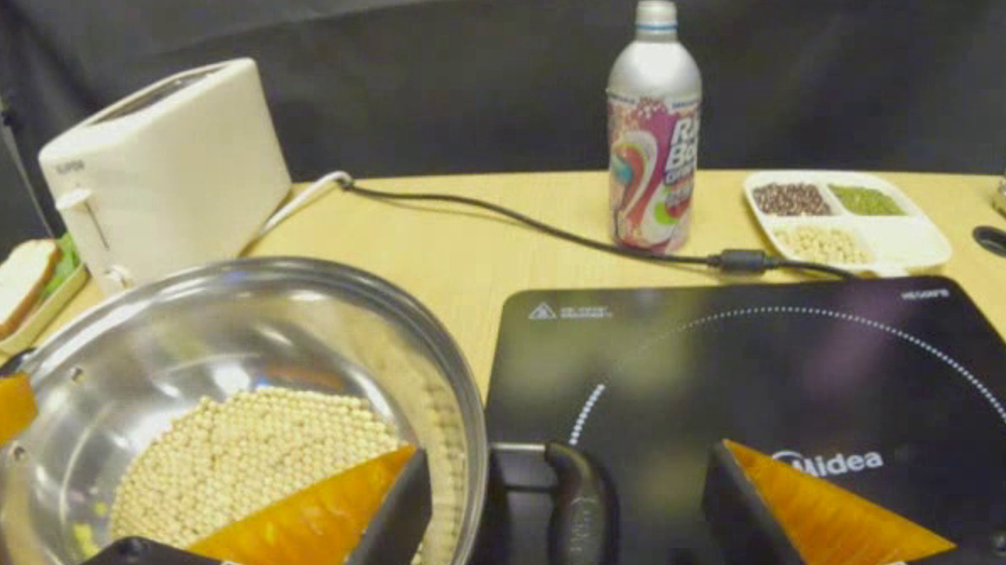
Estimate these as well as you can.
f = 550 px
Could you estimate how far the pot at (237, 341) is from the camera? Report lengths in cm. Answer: approximately 26.0 centimetres
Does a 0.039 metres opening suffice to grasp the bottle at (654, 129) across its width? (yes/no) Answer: no
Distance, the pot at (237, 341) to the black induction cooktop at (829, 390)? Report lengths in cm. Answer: approximately 30.2 centimetres
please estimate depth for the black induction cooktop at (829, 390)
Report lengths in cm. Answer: approximately 21.6 centimetres
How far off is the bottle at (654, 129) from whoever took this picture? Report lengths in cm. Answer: approximately 35.1 centimetres
